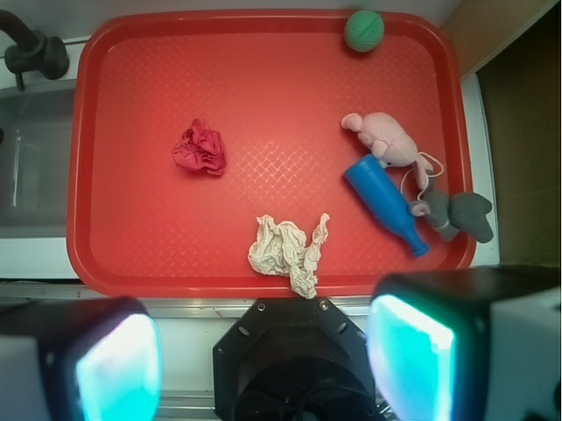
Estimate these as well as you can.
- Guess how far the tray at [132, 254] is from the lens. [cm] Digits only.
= 30.0
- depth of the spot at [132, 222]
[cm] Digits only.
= 30.3
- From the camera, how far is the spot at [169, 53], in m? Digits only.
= 0.322
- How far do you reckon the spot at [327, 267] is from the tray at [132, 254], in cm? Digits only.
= 20.4
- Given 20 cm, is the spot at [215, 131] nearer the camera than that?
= no
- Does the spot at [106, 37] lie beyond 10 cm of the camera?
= yes
